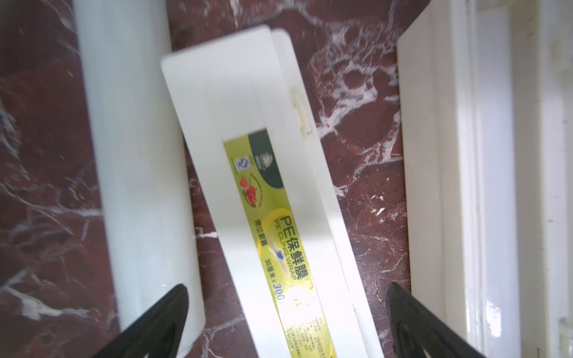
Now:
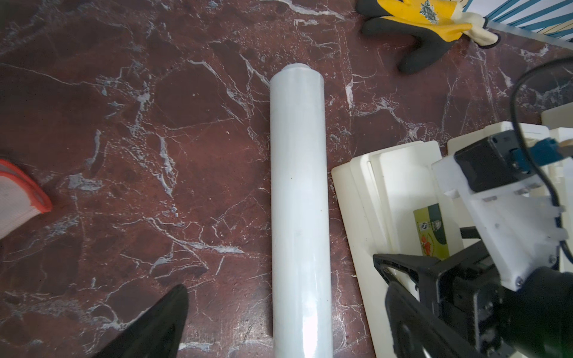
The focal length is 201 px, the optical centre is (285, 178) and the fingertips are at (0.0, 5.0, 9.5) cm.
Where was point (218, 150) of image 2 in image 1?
[63, 97]
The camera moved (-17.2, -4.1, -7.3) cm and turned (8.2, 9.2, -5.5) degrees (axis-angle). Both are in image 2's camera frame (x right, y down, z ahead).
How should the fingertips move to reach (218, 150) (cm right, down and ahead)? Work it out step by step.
Same point in image 1: (63, 97)
Lens distortion: small
Corrected for the turn = (63, 97) rotated by (-8.2, -9.2, 5.5) degrees = (3, 90)
Disparity in x = 3 - 218 = -215 px
Pixels from centre = 3 - 285 = -282 px
Depth = (focal length · move right - pixels from centre · move ahead) / disparity = (201 · (-17.2) - (-282) · (-7.3)) / (-215) = (-3457.2 - 2058.6) / (-215) = -5515.8 / (-215) = 25.7 cm
Right of the camera ≈ -8.7 cm
Down from the camera ≈ -3.4 cm
Offset = (right, down, depth) - fingertips = (-8.7, -3.4, 25.7) - (0.0, 5.0, 9.5) = (-8.7, -8.4, 16.2) cm
Between the fingers? no
